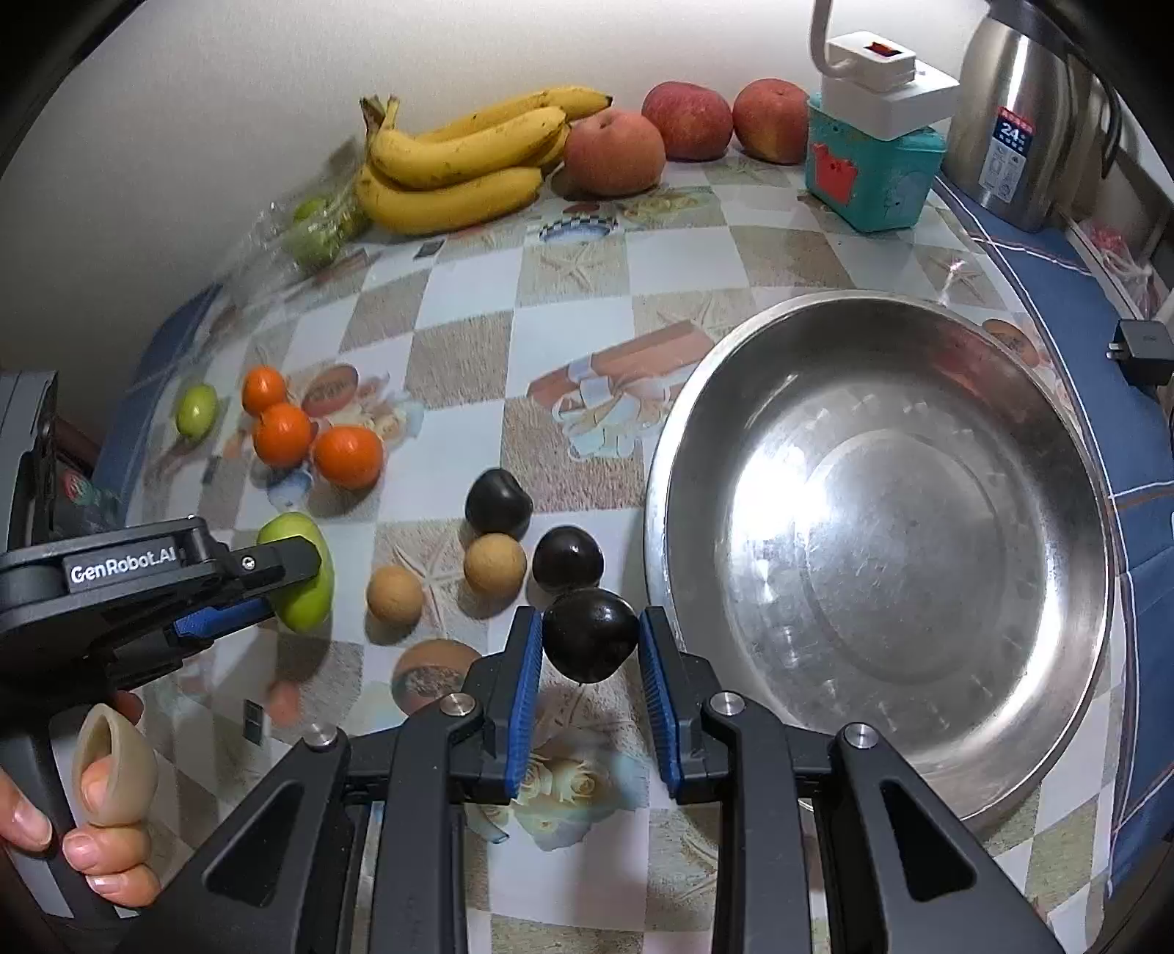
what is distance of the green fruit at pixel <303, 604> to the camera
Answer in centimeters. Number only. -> 15.2
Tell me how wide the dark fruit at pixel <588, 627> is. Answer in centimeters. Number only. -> 2.6
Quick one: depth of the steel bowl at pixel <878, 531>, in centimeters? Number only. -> 16.0
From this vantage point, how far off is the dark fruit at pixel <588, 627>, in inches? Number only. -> 4.6
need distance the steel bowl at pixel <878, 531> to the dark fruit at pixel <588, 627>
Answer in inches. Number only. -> 5.2
